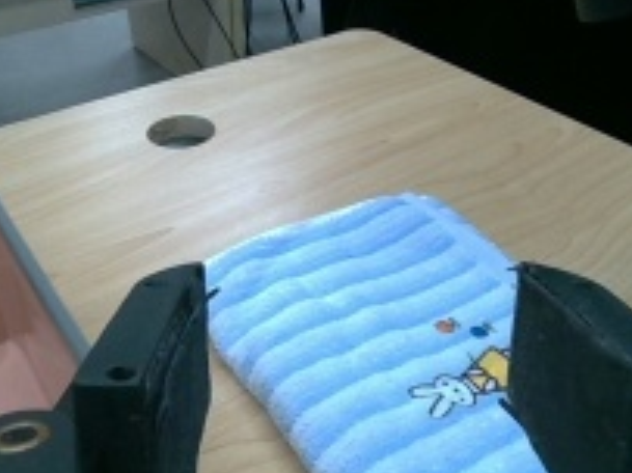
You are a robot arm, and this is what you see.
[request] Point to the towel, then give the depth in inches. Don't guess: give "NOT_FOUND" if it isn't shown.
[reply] 409,384, 11.2 in
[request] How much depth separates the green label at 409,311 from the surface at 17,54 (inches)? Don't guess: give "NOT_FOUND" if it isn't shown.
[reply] NOT_FOUND
